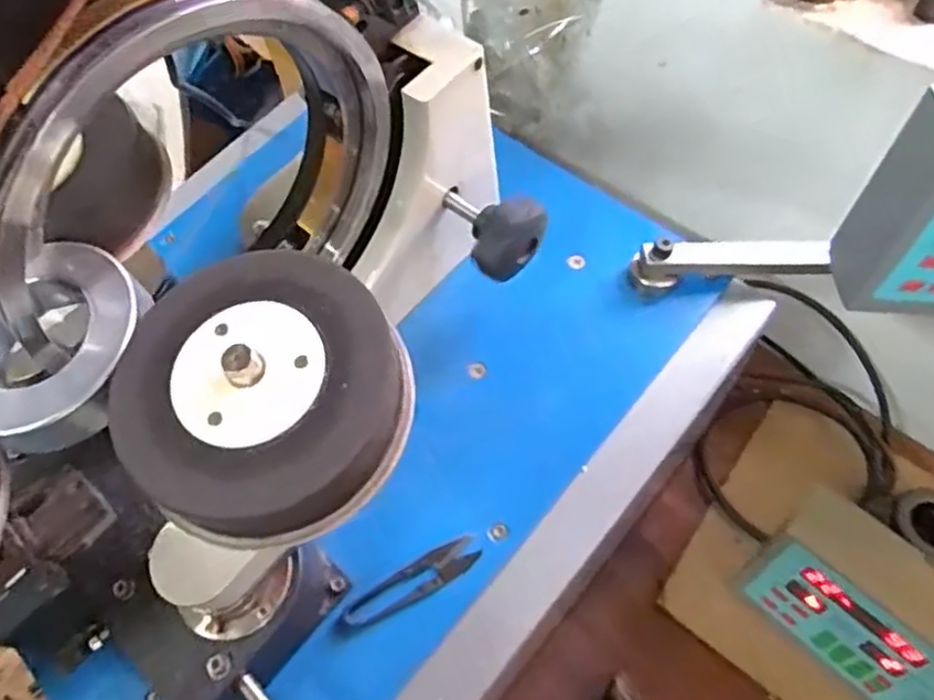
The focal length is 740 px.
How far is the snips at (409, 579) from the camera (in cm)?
49.3
